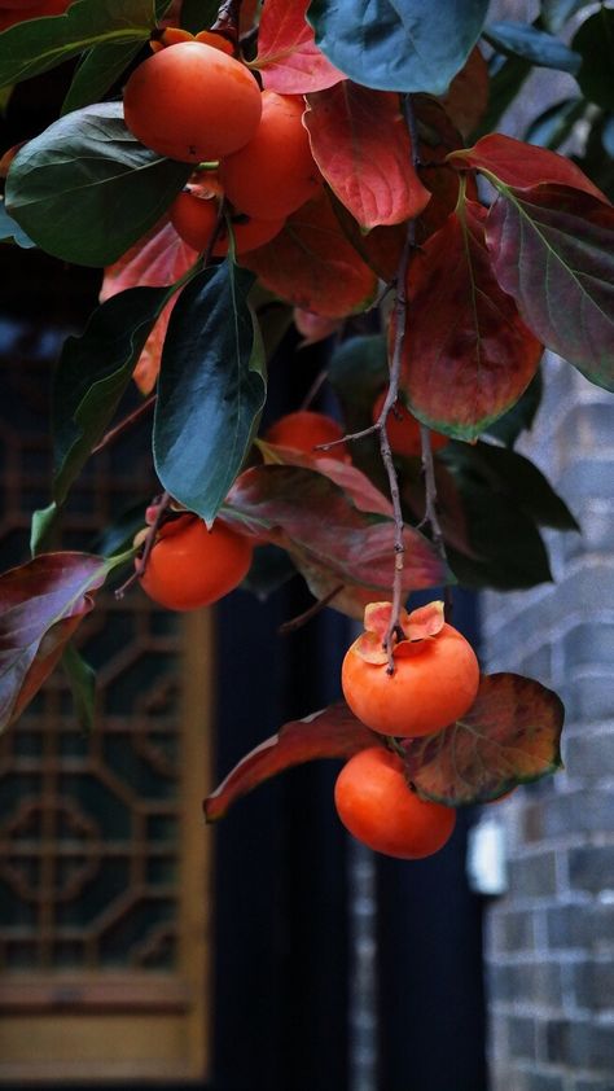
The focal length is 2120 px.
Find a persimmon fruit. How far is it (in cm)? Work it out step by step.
Location: (413, 684)
Endpoints: (346, 700), (478, 669)
Size in the image = √((478 − 346)² + (700 − 669)²) = 136 px
Real size ≈ 6.0 cm
Depth = focal length × real size ÷ size in the image = 2120 × 6.0 ÷ 136 = 93.5 cm
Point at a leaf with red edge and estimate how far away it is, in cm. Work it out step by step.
Location: (464, 333)
Endpoints: (456, 211), (469, 437)
Size in the image = √((469 − 456)² + (437 − 211)²) = 226 px
Real size ≈ 11.2 cm
Depth = focal length × real size ÷ size in the image = 2120 × 11.2 ÷ 226 = 105.1 cm
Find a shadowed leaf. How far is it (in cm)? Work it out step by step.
Location: (293, 753)
Endpoints: (205, 801), (358, 719)
Size in the image = √((358 − 205)² + (801 − 719)²) = 174 px
Real size ≈ 8.8 cm
Depth = focal length × real size ÷ size in the image = 2120 × 8.8 ÷ 174 = 107.2 cm
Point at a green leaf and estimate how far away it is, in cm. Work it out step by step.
Location: (209, 390)
Endpoints: (201, 517), (227, 261)
Size in the image = √((227 − 201)² + (517 − 261)²) = 257 px
Real size ≈ 12.2 cm
Depth = focal length × real size ÷ size in the image = 2120 × 12.2 ÷ 257 = 100.6 cm
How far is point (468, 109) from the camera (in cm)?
126.3
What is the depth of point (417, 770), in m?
1.013
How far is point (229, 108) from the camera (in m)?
0.930
